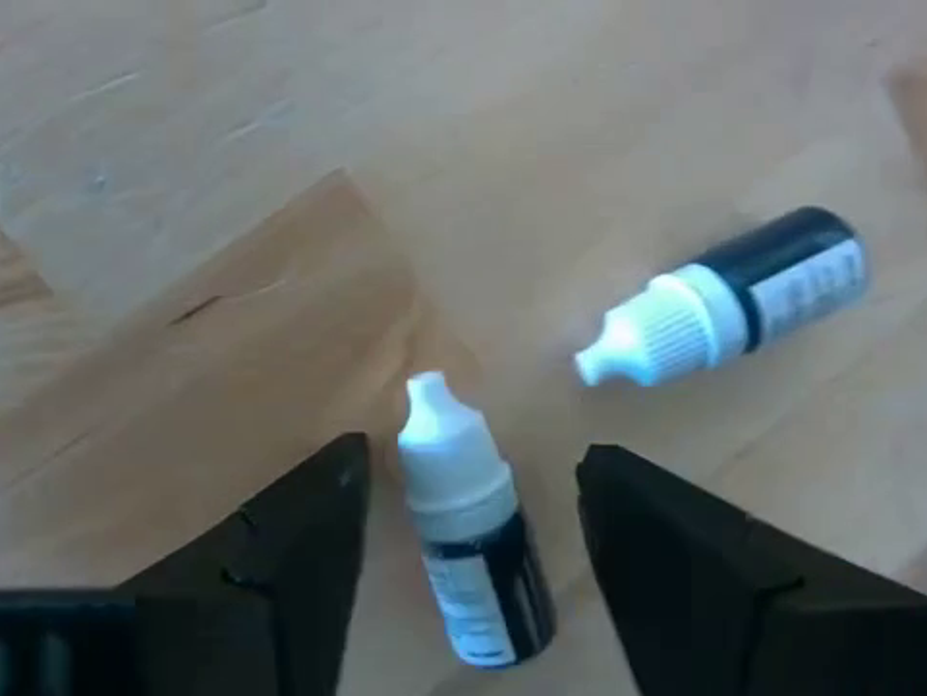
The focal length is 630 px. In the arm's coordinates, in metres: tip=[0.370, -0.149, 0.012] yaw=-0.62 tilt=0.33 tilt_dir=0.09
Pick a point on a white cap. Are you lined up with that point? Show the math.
White cap: at (468, 526)
Going straight down, the gripper lands at: (476, 463)
Error right in the picture ~ -0.005 m
Error up in the picture ~ -0.007 m
Picture right, in the arm's axes = (cos(yaw), sin(yaw)) = (cos(-0.62), sin(-0.62)) = (0.814, -0.581)
Picture up, in the arm's axes = (-sin(yaw), cos(yaw)) = (0.581, 0.814)
Move = error right * picture right + error up * picture up = -0.005 * (0.814, -0.581) + (-0.007) * (0.581, 0.814) = (-0.008, -0.003) m
Goal = tip + move = (0.370, -0.149) + (-0.008, -0.003) = (0.362, -0.152) m
Length of the move = sqrt((-0.008)**2 + (-0.003)**2) = 0.009 m
Lined up (within 0.02 m)? 0.009 < 0.02, so yes
